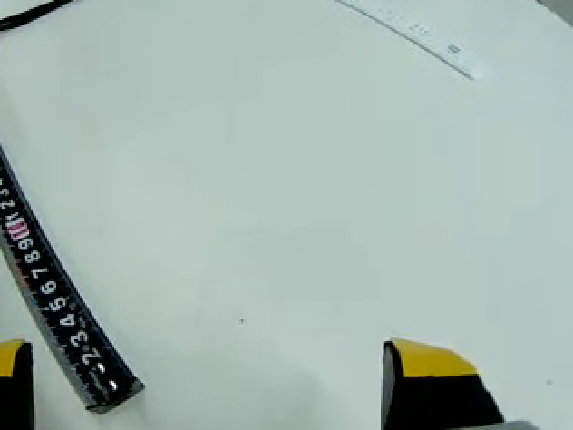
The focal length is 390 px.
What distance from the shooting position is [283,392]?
158mm

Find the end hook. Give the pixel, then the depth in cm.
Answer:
(115, 400), 13.1 cm

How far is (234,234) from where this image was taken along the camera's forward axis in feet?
0.65

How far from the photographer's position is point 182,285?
176 millimetres

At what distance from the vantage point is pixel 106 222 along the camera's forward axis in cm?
18.6

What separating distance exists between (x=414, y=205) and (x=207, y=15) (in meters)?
0.25

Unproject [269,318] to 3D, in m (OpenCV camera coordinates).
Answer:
(-0.007, 0.049, 0.176)

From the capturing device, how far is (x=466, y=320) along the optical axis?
0.635 ft

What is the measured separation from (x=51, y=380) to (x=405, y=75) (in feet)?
1.11

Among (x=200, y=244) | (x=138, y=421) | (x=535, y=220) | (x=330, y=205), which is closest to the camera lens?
(x=138, y=421)

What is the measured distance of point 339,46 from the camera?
320mm

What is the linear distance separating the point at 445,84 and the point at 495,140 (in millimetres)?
72

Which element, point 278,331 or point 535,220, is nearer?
point 278,331

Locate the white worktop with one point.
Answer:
[387, 156]

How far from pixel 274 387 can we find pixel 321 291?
5.3 cm

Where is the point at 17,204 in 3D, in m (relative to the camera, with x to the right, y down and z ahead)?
(-0.142, -0.002, 0.168)

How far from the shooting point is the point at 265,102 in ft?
0.85

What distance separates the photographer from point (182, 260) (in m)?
0.18
